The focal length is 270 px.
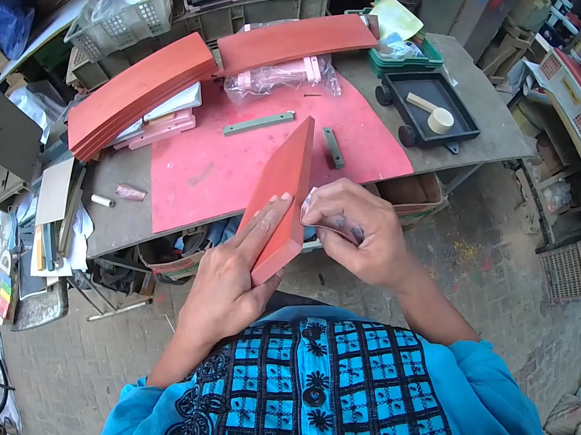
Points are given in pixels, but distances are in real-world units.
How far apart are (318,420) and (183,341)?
0.15 metres

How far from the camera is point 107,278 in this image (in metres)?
1.10

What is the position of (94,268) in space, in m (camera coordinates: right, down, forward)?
(-1.059, 0.247, 1.180)

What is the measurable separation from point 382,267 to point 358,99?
0.57 metres

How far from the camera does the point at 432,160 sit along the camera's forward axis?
622 millimetres

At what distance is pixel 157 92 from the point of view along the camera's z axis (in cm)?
53.4

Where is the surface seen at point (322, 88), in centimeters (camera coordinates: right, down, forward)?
(8.3, -34.5, 66.9)

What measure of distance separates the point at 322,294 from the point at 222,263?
3.460 ft

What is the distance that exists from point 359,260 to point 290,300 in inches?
15.51

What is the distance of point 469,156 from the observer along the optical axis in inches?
24.85

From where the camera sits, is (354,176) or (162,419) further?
(354,176)

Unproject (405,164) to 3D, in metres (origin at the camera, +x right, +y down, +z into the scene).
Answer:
(0.275, -0.132, 0.613)

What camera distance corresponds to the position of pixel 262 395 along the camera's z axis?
0.624 feet

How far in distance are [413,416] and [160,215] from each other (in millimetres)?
613

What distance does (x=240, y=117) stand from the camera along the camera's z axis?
67.1 cm

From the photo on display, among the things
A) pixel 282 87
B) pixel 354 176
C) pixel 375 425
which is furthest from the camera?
pixel 282 87

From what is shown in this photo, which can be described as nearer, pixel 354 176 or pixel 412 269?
pixel 412 269

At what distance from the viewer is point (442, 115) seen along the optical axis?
570mm

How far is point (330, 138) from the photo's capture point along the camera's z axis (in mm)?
624

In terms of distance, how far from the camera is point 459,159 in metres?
0.63

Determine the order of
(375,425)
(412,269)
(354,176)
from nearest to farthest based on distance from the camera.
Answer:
(375,425), (412,269), (354,176)

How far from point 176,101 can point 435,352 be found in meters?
0.68
